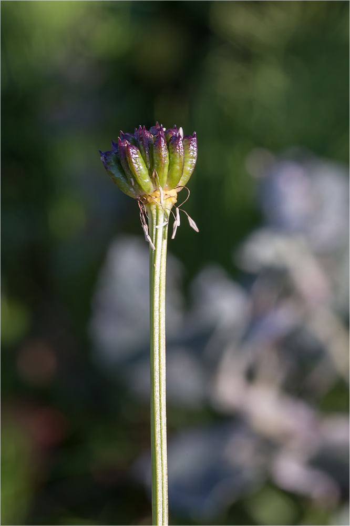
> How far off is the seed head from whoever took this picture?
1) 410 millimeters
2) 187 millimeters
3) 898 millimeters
2
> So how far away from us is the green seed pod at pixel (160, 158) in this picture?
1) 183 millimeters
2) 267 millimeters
1
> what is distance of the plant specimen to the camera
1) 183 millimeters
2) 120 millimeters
1
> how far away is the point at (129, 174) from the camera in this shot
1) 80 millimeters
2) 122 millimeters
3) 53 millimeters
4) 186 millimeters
4
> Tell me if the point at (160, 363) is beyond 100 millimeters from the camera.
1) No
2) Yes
2
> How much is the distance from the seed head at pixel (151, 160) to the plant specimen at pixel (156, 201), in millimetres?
12 millimeters
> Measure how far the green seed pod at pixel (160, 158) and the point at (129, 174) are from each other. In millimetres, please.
10 millimeters
